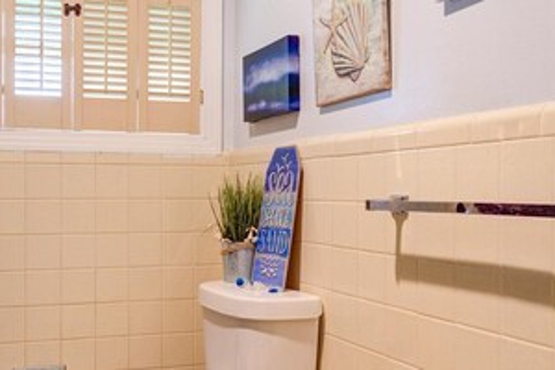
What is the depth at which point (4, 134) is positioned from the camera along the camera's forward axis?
1.80 meters

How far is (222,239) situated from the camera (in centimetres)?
176

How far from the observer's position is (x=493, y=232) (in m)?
1.12

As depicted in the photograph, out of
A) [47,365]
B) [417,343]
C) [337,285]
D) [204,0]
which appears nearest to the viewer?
[417,343]

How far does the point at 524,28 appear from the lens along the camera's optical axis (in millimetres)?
1102

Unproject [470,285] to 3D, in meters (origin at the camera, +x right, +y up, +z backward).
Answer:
(0.33, -0.18, -1.15)

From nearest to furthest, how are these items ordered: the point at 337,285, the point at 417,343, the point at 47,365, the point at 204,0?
the point at 417,343
the point at 337,285
the point at 47,365
the point at 204,0

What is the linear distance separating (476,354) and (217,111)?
1272 mm

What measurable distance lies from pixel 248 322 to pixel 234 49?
3.40ft

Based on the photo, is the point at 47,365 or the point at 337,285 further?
the point at 47,365

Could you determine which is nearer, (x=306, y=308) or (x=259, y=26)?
(x=306, y=308)

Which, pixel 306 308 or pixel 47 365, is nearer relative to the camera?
pixel 306 308

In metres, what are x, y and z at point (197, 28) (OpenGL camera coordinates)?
(-0.29, 0.54, -2.11)

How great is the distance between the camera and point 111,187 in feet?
6.32

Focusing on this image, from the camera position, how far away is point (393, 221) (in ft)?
4.39

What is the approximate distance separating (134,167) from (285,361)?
84 centimetres

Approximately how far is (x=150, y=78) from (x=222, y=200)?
20.4 inches

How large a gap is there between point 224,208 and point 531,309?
96 centimetres

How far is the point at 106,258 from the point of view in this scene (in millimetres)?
1912

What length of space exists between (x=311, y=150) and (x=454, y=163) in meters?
0.49

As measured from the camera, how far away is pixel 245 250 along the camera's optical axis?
1.72 meters

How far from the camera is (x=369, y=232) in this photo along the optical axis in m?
1.41

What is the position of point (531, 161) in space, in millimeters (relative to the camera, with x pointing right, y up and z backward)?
(391, 34, -1055)
